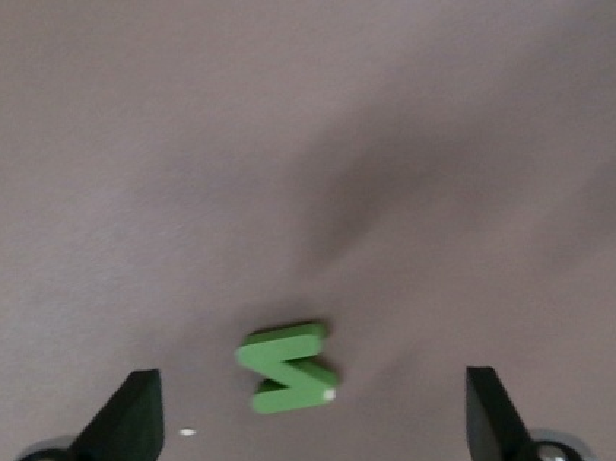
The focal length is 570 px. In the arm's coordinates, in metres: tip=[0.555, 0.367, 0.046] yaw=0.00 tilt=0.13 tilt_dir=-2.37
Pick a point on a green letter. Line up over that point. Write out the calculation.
Green letter: pixel (286, 369)
Spot straight below the gripper: (333, 306)
Error right in the image ≈ -0.017 m
Error up in the image ≈ -0.023 m
Image right, in the arm's axes = (cos(yaw), sin(yaw)) = (cos(0.00), sin(0.00)) = (1.000, 0.000)
Image up, in the arm's axes = (-sin(yaw), cos(yaw)) = (0.000, 1.000)
Move = error right × image right + error up × image up = -0.017 × (1.000, 0.000) + (-0.023) × (0.000, 1.000) = (-0.017, -0.023) m
Target = tip + move = (0.555, 0.367) + (-0.017, -0.023) = (0.538, 0.344) m
Distance to move = √((-0.017)² + (-0.023)²) = 0.029 m
Lined up to begin with (within 0.02 m)? 0.029 ≥ 0.02, so no
